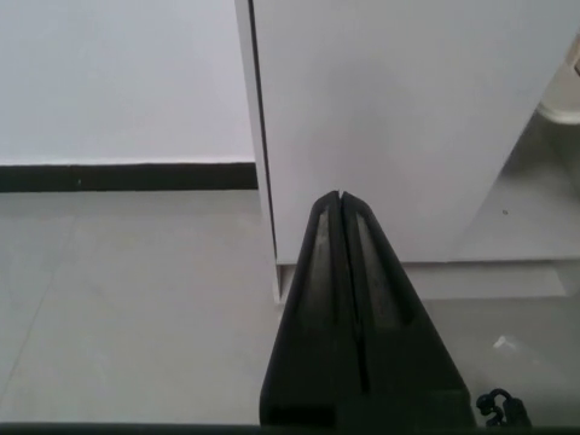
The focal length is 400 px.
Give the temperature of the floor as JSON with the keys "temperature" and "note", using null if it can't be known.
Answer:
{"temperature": null, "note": "The floor's temperature can't be told from a photo."}
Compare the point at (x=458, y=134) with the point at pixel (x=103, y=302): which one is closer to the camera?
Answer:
point at (x=458, y=134)
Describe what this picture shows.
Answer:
A black gripper points toward a plain white cabinet-like panel standing on a pale grey floor beside a white wall.
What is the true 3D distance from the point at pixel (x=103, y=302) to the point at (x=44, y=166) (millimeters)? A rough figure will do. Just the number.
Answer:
262
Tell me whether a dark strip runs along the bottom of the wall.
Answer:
Yes, it does.
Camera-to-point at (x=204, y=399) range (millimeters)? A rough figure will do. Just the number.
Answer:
531
